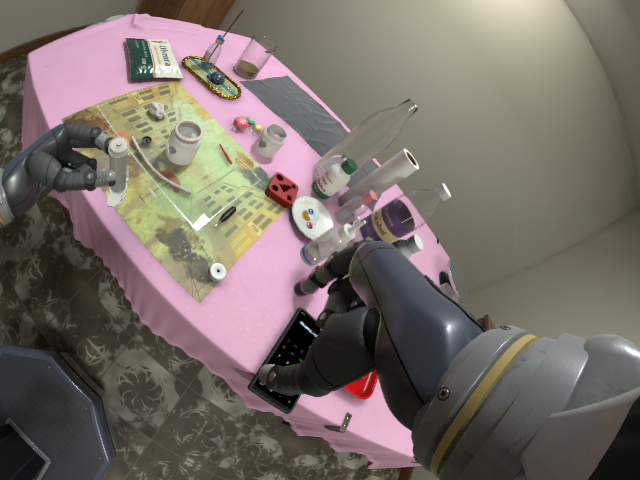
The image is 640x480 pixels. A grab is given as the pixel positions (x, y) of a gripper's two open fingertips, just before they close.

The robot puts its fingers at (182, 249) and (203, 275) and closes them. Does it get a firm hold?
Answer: No

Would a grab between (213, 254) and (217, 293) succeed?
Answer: Yes

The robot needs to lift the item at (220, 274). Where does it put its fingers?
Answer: [[203, 261], [227, 285]]

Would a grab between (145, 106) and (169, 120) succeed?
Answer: Yes

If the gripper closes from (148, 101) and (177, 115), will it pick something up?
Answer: No

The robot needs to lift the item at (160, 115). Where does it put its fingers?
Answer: [[141, 106], [171, 121]]

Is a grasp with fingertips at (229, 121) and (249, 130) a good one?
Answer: Yes

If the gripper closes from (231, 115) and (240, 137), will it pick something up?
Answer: Yes

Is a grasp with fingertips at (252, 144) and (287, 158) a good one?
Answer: No

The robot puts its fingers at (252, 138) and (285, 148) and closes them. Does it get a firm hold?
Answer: Yes

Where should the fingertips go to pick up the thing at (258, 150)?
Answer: [[252, 138], [286, 150]]

